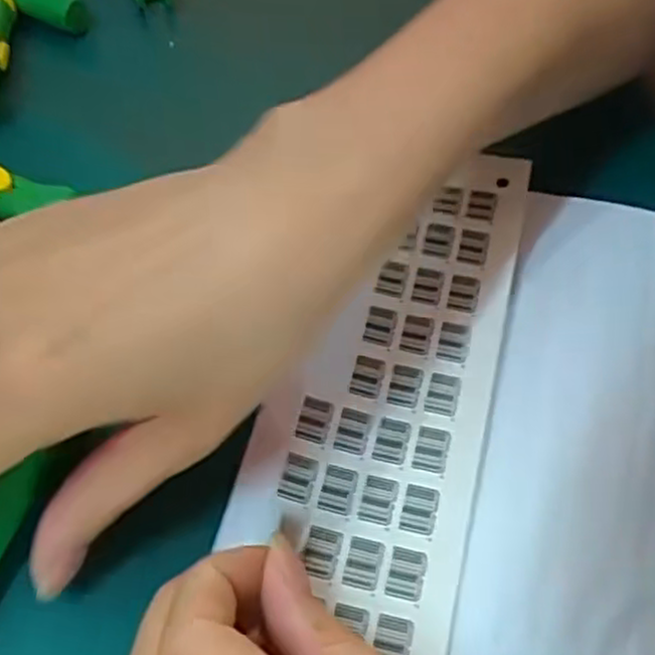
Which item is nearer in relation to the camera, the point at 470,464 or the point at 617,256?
the point at 470,464

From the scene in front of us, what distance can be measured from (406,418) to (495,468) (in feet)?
0.107

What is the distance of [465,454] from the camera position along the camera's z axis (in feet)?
0.790

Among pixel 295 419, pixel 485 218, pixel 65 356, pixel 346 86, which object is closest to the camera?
pixel 65 356

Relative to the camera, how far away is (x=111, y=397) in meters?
0.174

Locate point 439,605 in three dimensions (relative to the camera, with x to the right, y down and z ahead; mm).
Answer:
(33, 81, 218)

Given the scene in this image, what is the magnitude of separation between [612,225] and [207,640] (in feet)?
0.730

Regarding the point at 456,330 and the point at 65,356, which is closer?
the point at 65,356

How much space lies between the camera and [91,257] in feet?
0.588

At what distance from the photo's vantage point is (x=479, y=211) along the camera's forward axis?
284 millimetres

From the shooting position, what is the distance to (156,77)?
396mm

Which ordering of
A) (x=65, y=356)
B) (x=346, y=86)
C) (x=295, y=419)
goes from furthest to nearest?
(x=295, y=419)
(x=346, y=86)
(x=65, y=356)

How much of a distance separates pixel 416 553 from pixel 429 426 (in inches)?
1.64

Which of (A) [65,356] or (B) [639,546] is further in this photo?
(B) [639,546]

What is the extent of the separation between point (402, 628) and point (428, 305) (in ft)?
0.356

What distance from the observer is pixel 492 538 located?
0.750 ft

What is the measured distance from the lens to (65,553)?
0.682 feet

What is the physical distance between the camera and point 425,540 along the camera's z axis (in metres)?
0.229

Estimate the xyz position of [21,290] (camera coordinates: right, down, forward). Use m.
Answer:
(-0.070, -0.008, 0.174)

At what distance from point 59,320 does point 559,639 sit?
0.170 metres

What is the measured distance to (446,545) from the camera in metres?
0.227

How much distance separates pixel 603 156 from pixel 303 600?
0.752 ft

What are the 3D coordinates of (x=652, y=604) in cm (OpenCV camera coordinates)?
(10.7, 9.1, 24.6)
